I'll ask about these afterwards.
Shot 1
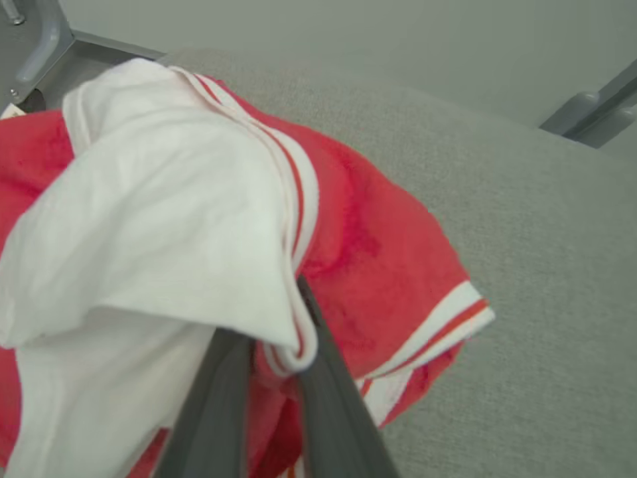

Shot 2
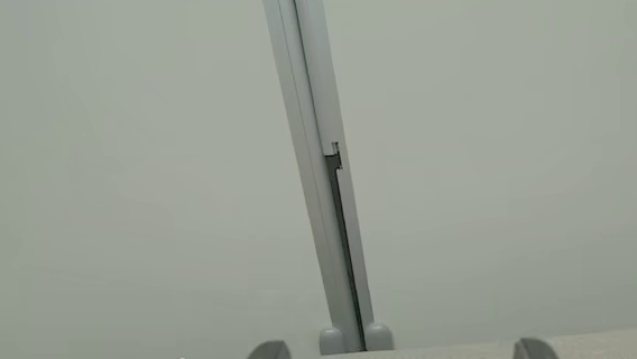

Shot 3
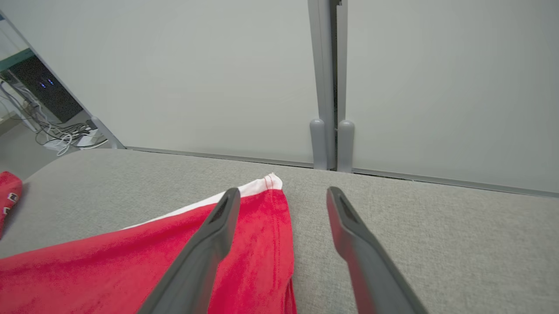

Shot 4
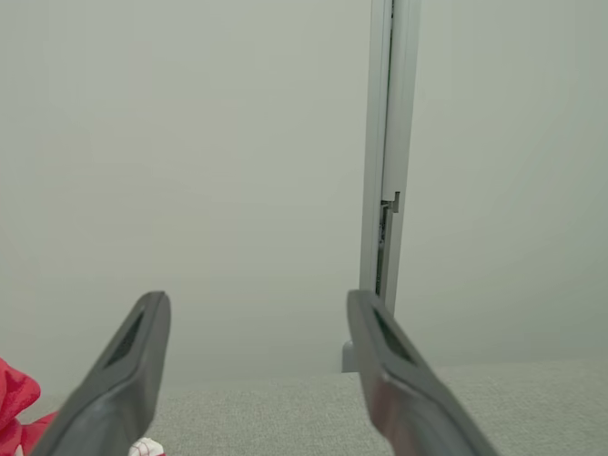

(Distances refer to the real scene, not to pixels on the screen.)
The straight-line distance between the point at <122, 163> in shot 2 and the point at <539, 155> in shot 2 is 545 mm.
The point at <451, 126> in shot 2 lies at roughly 694 mm from the camera.
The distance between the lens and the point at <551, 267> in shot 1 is 227 mm.
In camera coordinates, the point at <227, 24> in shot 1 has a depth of 523 mm.
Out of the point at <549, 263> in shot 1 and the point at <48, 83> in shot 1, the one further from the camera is the point at <48, 83> in shot 1.
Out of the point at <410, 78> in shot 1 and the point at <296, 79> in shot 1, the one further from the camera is the point at <410, 78> in shot 1.
